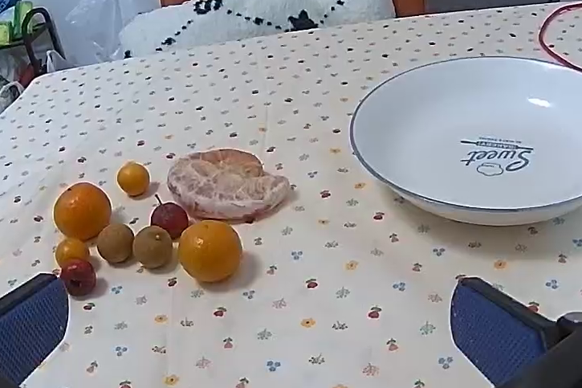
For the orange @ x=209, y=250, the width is 3.8 centimeters.
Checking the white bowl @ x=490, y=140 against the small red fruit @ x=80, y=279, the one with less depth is the small red fruit.
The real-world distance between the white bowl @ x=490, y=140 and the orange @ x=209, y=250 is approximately 22.6 centimeters.
